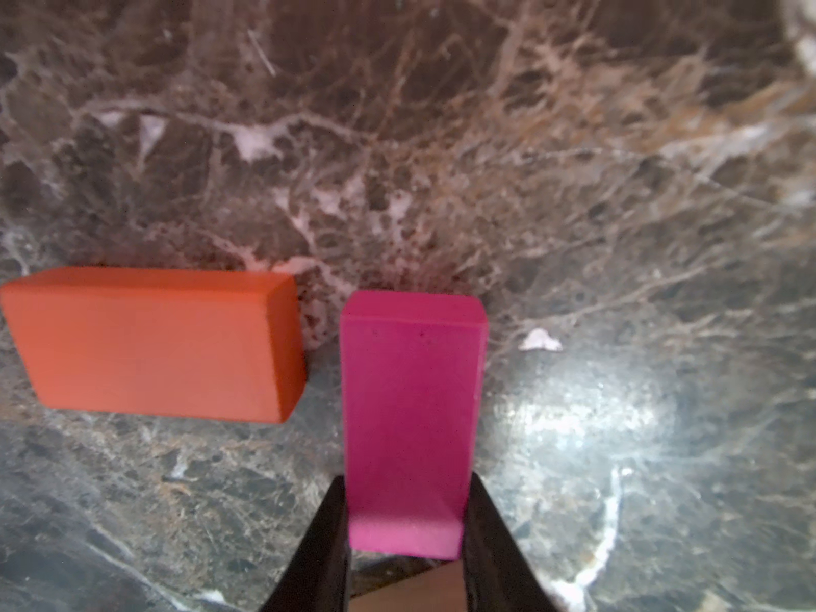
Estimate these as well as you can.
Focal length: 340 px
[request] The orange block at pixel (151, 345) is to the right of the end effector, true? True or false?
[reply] false
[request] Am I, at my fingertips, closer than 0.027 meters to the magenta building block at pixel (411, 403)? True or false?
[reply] false
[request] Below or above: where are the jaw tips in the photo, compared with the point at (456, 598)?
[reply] above
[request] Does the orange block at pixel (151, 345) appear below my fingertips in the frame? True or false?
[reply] false
